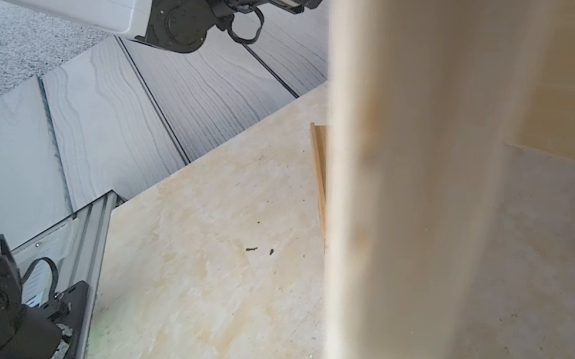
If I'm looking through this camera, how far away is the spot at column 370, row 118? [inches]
Approximately 2.5 inches.
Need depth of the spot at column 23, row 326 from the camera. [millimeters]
Looks like 476 millimeters.
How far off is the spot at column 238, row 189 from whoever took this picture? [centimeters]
It's roughly 55.1 centimeters from the lens.
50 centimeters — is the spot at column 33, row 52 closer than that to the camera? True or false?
False.
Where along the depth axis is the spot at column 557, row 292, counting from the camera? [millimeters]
Roughly 274 millimeters.
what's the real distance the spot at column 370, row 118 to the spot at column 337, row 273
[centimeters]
They're about 2.4 centimeters apart.
